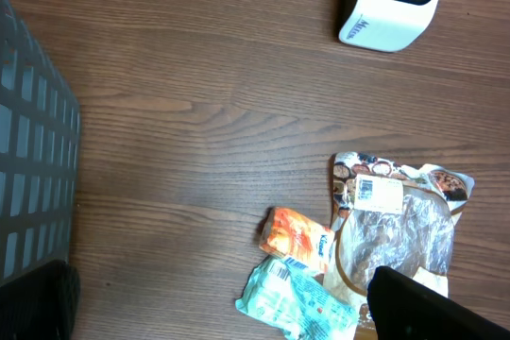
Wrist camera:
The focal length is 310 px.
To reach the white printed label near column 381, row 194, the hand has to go right.
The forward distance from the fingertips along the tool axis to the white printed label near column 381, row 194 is 22.5 cm.
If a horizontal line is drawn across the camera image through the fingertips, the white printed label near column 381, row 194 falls above it.
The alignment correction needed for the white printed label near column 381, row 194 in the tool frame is 17.9 cm to the right and 10.2 cm down.
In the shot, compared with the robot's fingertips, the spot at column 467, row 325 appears lower.
